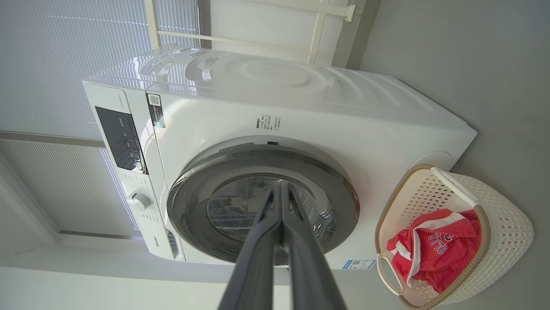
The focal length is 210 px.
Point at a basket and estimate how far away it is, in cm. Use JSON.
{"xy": [432, 190], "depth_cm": 52.0}
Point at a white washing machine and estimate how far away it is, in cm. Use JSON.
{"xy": [224, 123], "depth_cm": 44.2}
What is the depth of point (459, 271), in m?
0.416
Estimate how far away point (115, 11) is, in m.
1.124
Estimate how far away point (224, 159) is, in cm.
42.3
